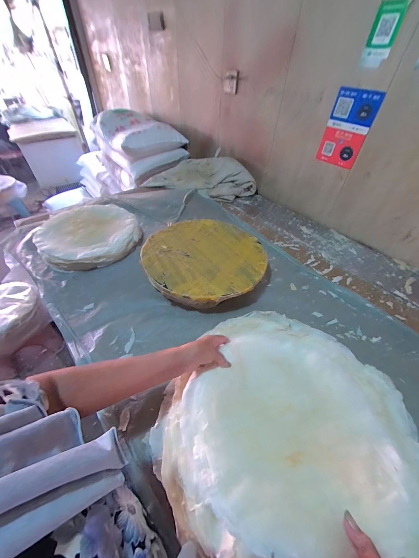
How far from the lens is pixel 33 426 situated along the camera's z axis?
0.690ft

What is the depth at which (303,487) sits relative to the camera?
0.342m

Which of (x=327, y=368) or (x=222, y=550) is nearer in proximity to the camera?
(x=222, y=550)

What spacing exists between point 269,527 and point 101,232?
0.928 metres

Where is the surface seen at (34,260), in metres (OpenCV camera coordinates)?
(-0.667, -0.071, 0.845)

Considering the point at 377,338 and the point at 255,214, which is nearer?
the point at 377,338

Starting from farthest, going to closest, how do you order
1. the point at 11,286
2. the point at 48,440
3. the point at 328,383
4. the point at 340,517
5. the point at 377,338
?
the point at 11,286
the point at 377,338
the point at 328,383
the point at 340,517
the point at 48,440

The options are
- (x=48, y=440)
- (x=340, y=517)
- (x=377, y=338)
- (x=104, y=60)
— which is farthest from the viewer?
(x=104, y=60)

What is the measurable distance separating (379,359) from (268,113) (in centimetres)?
115.0

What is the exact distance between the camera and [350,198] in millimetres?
948

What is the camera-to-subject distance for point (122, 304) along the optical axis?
701 mm

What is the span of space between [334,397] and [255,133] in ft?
4.274

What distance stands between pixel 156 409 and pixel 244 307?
0.373m

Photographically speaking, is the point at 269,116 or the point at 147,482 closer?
the point at 147,482

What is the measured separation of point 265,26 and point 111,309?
117.6 centimetres

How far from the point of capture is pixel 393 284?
0.806 m

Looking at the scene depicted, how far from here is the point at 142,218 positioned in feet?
3.514

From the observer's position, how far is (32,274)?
78.0 cm

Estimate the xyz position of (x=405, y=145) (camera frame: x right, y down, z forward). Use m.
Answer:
(0.655, -0.445, 0.741)

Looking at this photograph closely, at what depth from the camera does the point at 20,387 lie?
273 millimetres

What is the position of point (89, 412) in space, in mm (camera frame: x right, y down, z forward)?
(-193, 216, 358)

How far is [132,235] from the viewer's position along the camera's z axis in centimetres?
87.7

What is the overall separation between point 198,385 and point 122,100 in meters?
2.518
